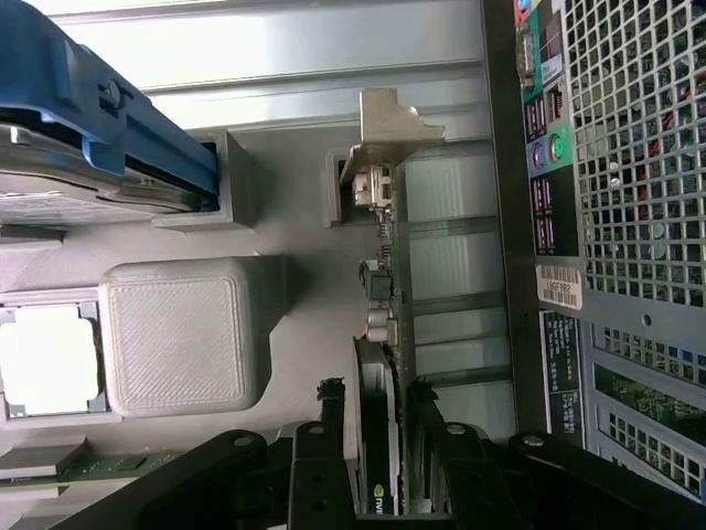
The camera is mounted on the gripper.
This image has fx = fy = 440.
Of the point at x=237, y=278 and the point at x=557, y=403, the more remote from the camera is the point at x=557, y=403.
The z-distance from the camera to the point at x=316, y=395 is 22.3 cm.
A string stretched from the point at x=557, y=403 to the point at x=316, y=395 would measure 12.1 cm.
